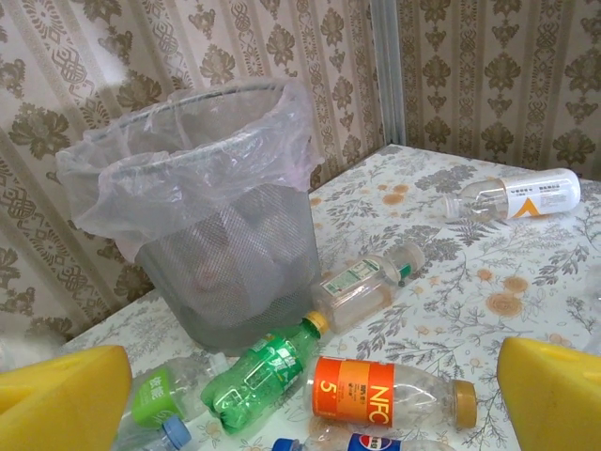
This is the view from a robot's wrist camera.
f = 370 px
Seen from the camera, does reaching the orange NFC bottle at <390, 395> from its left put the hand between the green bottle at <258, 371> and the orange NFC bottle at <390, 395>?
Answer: yes
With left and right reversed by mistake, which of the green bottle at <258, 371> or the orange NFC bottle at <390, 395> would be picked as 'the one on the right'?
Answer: the green bottle
